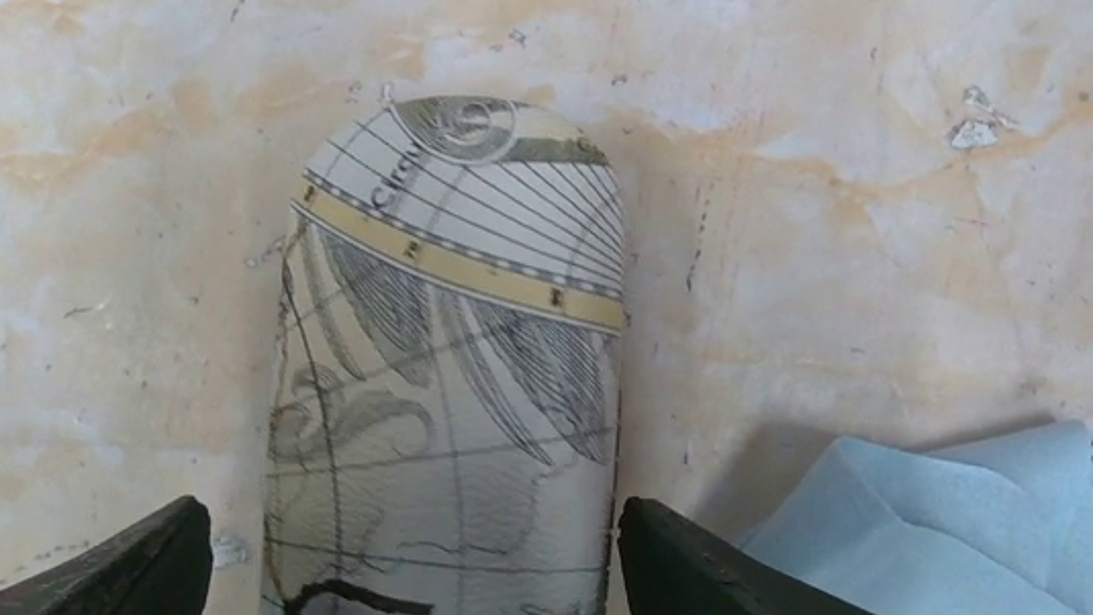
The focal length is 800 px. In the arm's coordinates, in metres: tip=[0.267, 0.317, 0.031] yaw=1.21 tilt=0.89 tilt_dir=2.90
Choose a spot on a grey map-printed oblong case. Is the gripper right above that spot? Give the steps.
Grey map-printed oblong case: pixel (444, 428)
Spot straight below the gripper: (421, 513)
Error right in the picture ≈ 0.007 m
Error up in the picture ≈ 0.016 m
Picture right, in the arm's axes = (cos(yaw), sin(yaw)) = (cos(1.21), sin(1.21)) = (0.353, 0.936)
Picture up, in the arm's axes = (-sin(yaw), cos(yaw)) = (-0.936, 0.353)
Move = error right × picture right + error up × picture up = 0.007 × (0.353, 0.936) + 0.016 × (-0.936, 0.353) = (-0.013, 0.012) m
New position = tip + move = (0.267, 0.317) + (-0.013, 0.012) = (0.254, 0.329) m
Length of the move = √((-0.013)² + 0.012²) = 0.018 m
Lined up (within 0.02 m)? 0.018 < 0.02, so yes
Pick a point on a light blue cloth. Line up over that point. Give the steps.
Light blue cloth: pixel (965, 542)
Spot straight below the gripper: (421, 513)
Error right in the picture ≈ 0.096 m
Error up in the picture ≈ -0.003 m
Picture right, in the arm's axes = (cos(yaw), sin(yaw)) = (cos(1.21), sin(1.21)) = (0.353, 0.936)
Picture up, in the arm's axes = (-sin(yaw), cos(yaw)) = (-0.936, 0.353)
Move = error right × picture right + error up × picture up = 0.096 × (0.353, 0.936) + (-0.003) × (-0.936, 0.353) = (0.037, 0.089) m
New position = tip + move = (0.267, 0.317) + (0.037, 0.089) = (0.304, 0.406) m
Length of the move = √(0.037² + 0.089²) = 0.096 m
Lined up before the move (within 0.02 m)? 0.096 ≥ 0.02, so no
